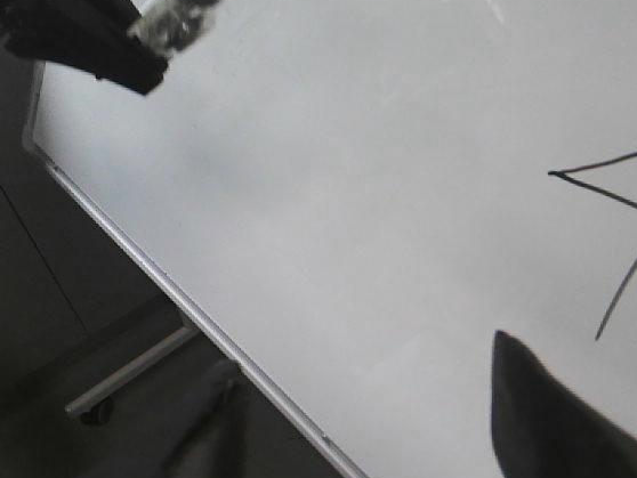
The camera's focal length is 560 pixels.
[request] Forward gap along the approach axis between gripper tips and the whiteboard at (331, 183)?
[reply] approximately 0.329 metres
[request] How far should you strafe to line up with the whiteboard?
[reply] left: 0.029 metres
